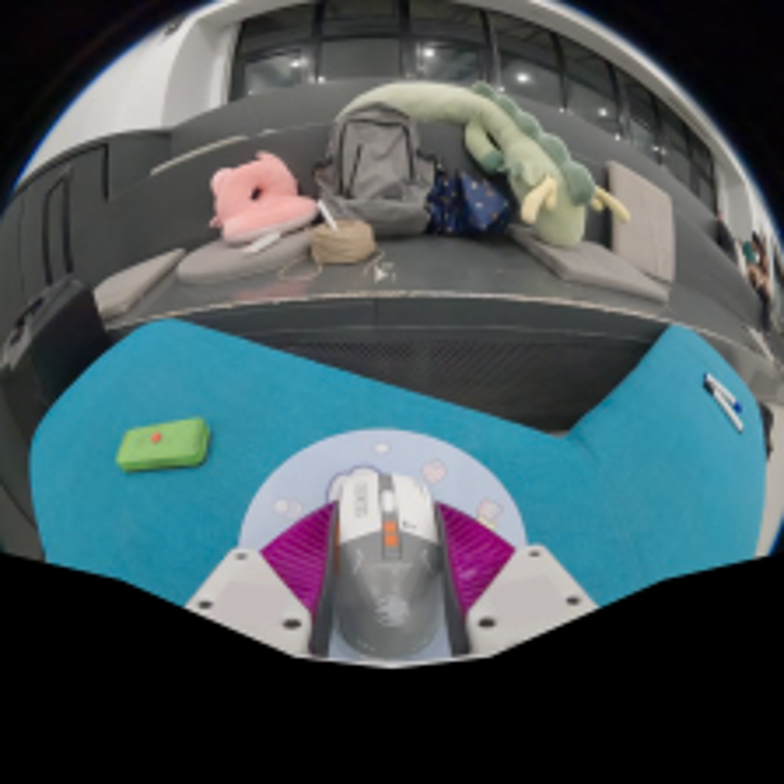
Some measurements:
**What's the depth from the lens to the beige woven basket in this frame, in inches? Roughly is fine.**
The depth is 24 inches.

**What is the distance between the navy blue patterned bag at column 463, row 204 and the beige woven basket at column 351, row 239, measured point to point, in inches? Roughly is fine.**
Just about 15 inches.

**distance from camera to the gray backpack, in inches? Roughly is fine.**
It's roughly 27 inches from the lens.

